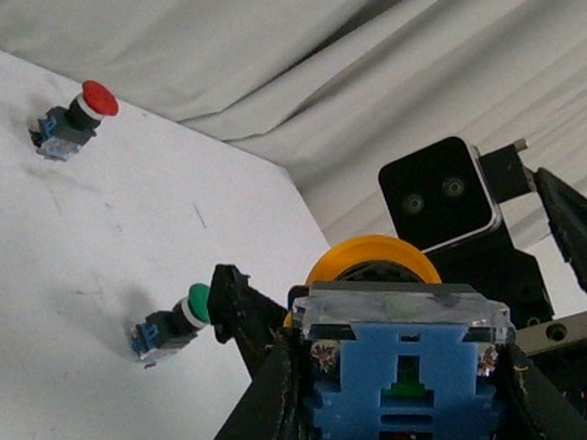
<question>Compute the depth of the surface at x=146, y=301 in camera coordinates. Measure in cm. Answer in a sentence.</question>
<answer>Measured from the camera, the surface at x=146, y=301 is 54.9 centimetres away.</answer>
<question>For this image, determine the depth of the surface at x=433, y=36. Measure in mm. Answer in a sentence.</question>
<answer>Along the camera's viewing axis, the surface at x=433, y=36 is 829 millimetres out.</answer>
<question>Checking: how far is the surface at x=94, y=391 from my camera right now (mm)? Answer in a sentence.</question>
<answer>In this image, the depth of the surface at x=94, y=391 is roughly 440 millimetres.</answer>
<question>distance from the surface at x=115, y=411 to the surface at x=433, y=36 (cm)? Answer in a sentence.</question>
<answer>The surface at x=115, y=411 and the surface at x=433, y=36 sit about 64.6 centimetres from each other.</answer>
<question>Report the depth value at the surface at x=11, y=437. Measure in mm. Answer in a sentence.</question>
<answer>From the lens, the surface at x=11, y=437 is about 368 millimetres away.</answer>
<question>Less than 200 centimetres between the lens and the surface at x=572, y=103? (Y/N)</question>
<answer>Y.</answer>
